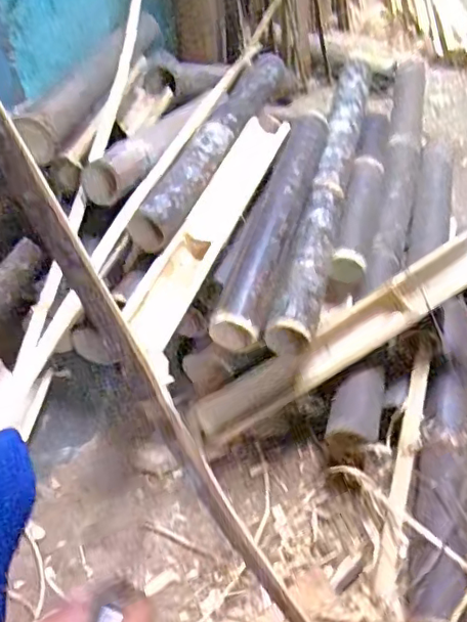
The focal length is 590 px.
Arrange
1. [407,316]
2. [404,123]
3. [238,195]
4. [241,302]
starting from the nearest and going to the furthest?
[241,302] → [407,316] → [238,195] → [404,123]

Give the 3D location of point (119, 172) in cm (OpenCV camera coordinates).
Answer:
(-14.5, -17.7, 74.8)

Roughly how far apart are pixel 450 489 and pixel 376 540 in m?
0.105

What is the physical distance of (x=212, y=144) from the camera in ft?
2.875

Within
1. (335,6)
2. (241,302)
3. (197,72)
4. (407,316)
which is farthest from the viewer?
(335,6)

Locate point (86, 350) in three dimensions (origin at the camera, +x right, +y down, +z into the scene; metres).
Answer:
(-0.211, 0.056, 0.852)

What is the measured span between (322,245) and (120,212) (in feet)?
0.884

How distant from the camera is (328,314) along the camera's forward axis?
780mm

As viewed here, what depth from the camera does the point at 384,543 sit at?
692 millimetres

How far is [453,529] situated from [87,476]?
45.2cm

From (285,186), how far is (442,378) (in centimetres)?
34.5

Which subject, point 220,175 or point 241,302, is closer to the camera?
point 241,302

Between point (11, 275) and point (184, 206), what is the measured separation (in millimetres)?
243

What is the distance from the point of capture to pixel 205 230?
2.579 ft

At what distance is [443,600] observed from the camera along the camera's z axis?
2.031ft

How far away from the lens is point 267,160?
0.887 m

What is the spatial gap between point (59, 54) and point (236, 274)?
1.790ft

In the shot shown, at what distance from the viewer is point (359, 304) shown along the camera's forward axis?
780 mm

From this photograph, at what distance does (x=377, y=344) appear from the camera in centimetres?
75.9

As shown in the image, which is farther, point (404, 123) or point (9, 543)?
point (404, 123)

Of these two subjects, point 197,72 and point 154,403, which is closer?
point 154,403

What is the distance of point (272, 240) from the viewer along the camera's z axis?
755 millimetres

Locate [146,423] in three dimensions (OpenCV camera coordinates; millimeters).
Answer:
(-119, 155, 817)
